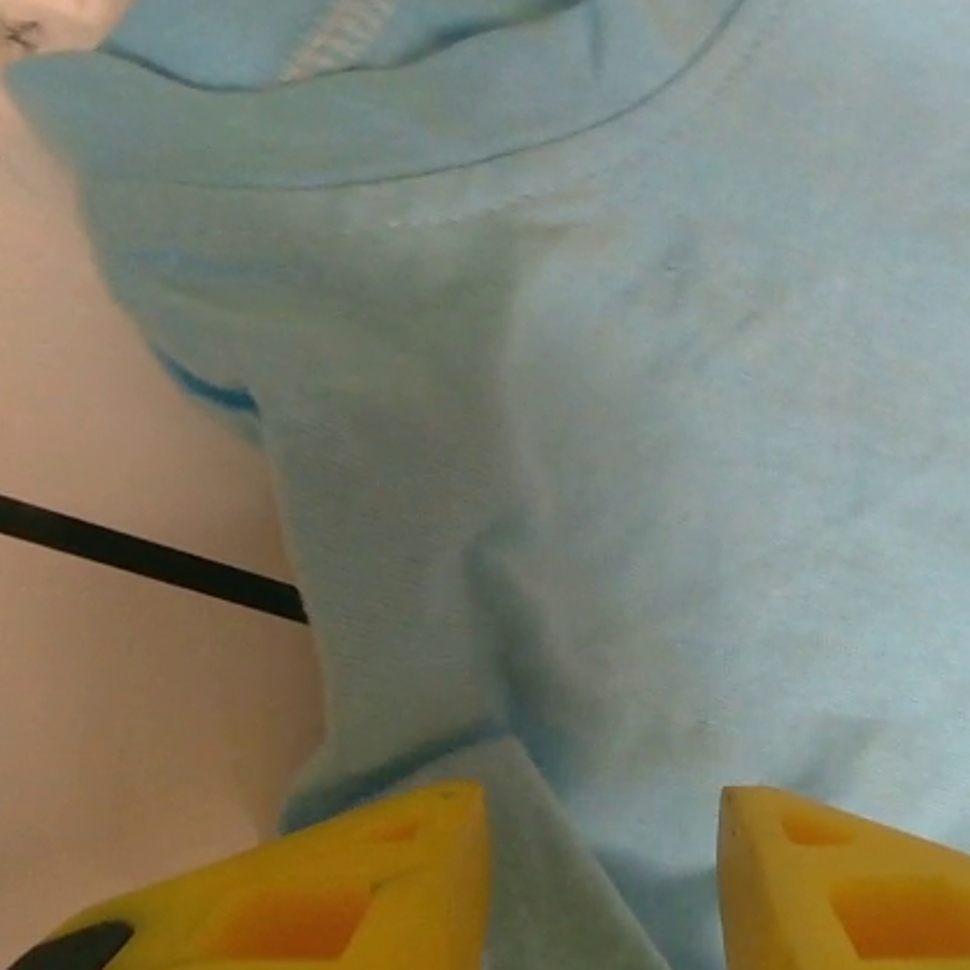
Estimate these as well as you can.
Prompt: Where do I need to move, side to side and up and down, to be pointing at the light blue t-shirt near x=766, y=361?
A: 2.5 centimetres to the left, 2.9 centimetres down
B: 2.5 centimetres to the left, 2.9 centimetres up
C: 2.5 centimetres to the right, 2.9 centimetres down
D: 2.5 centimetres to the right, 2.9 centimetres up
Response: D

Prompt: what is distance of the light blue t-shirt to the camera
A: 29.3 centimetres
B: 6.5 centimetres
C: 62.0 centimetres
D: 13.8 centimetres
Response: D

